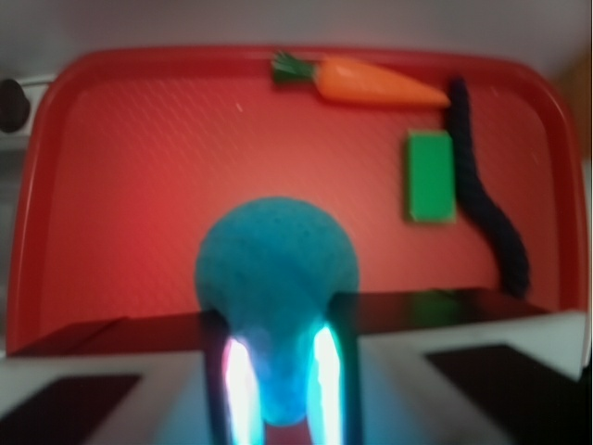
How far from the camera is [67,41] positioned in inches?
8.27

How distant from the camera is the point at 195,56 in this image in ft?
0.712

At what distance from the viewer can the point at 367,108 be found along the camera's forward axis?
8.65 inches

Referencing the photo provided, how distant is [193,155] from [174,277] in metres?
0.088

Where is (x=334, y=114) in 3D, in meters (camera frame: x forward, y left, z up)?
(0.220, -0.038, 0.082)

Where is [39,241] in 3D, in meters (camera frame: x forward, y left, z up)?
(0.214, 0.179, -0.011)

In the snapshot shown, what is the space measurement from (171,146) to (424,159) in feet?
0.581

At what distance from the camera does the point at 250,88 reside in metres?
0.225

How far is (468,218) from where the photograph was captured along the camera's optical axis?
205 millimetres

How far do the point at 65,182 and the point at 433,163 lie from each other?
0.265 m

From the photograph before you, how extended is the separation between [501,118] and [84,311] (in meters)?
0.336

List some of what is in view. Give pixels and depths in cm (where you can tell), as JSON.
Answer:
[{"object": "blue ball", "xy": [275, 279]}, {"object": "red tray", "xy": [139, 186], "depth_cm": 22.0}]

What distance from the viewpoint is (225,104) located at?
225 millimetres

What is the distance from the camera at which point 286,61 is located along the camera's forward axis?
211 millimetres

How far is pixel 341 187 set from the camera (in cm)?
21.3
